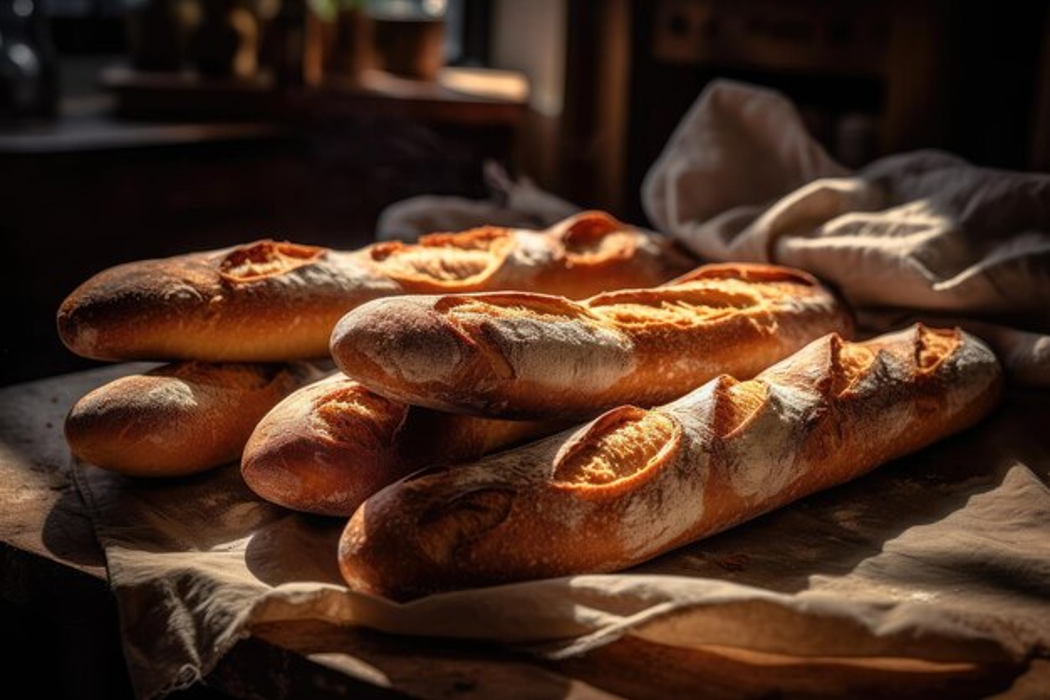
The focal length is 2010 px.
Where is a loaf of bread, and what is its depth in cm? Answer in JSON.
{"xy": [671, 467], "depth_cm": 101.7}
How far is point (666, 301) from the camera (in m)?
1.225
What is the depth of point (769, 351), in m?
1.220
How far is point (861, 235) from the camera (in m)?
1.381
